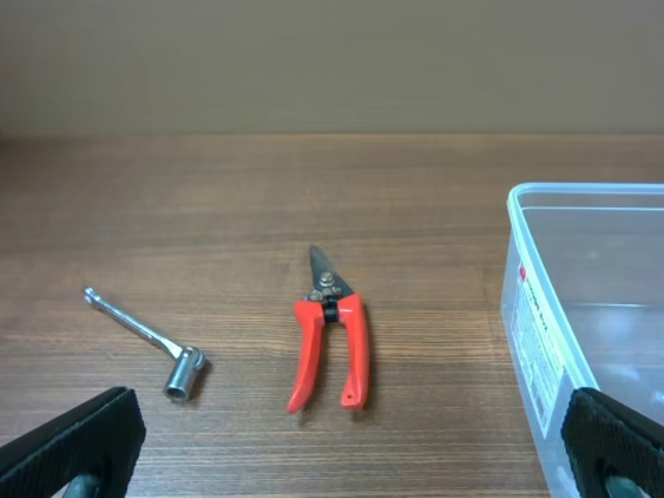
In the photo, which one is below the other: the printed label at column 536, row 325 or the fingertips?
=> The fingertips
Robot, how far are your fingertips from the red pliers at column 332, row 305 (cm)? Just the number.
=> 24.4
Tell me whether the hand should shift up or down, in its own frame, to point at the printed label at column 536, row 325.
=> down
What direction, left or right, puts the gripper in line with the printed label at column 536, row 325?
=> right
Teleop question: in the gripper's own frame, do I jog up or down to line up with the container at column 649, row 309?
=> down
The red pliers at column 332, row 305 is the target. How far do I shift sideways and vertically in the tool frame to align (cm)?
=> left: 1.8 and down: 11.3
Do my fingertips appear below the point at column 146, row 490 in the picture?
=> No
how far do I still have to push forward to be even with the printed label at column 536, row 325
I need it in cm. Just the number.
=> 11.1
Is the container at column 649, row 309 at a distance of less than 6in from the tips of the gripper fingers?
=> No
